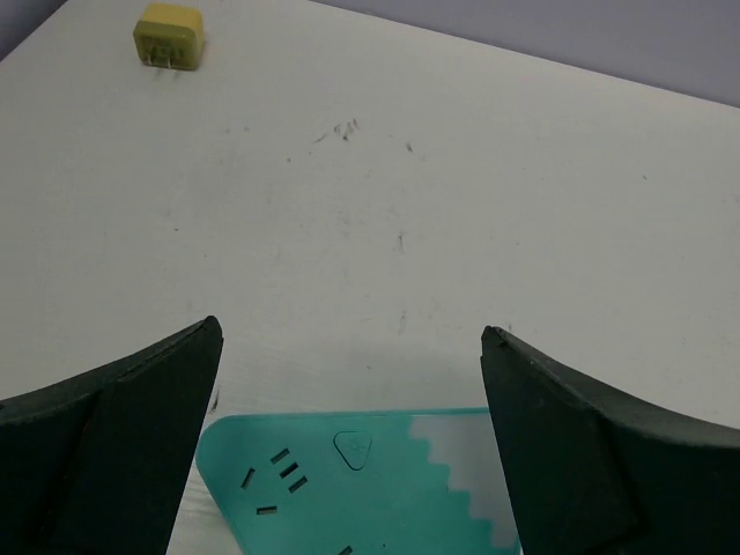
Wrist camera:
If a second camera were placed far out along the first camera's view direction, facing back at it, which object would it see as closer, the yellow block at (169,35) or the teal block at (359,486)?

the yellow block

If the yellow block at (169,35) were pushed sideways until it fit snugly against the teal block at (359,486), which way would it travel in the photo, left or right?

right

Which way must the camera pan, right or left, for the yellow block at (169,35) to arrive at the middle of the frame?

left

